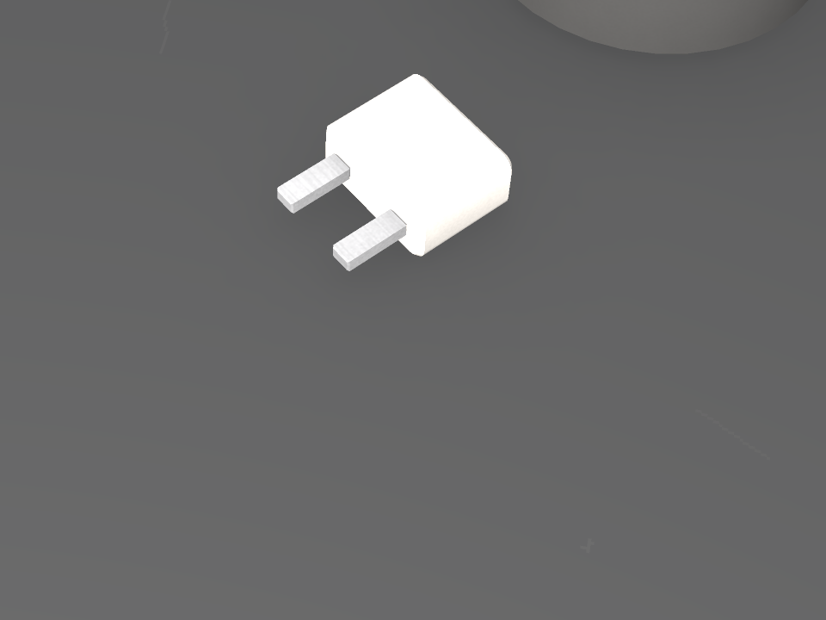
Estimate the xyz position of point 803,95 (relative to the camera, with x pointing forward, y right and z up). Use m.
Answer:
(0.513, 0.103, 0.057)

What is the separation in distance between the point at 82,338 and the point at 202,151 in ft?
0.207

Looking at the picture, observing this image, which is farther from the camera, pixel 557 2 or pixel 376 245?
pixel 557 2

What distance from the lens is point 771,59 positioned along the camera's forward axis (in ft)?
1.706

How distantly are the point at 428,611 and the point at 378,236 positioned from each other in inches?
3.74

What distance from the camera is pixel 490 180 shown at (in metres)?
0.473

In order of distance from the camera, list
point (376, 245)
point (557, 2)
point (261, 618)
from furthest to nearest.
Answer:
point (557, 2)
point (376, 245)
point (261, 618)

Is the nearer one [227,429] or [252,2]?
[227,429]

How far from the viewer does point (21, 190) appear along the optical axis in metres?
0.485

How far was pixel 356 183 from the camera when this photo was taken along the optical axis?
0.482 m

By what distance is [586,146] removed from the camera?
0.500 m

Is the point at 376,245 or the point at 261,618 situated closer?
the point at 261,618

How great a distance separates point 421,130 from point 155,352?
0.085 meters

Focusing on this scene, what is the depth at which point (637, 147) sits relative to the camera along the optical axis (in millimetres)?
501

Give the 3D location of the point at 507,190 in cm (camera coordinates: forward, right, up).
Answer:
(48.1, 2.3, 3.0)

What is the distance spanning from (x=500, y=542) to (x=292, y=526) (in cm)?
4.7

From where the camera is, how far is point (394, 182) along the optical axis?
468 mm

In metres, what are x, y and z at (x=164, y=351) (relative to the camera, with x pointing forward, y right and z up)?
(0.460, -0.059, -0.010)

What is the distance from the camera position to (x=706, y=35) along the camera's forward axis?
0.510 meters

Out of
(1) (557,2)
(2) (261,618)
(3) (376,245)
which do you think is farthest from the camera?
(1) (557,2)

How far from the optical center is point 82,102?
501 mm

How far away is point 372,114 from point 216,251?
0.169 feet

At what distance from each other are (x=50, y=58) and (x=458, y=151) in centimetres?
11.5
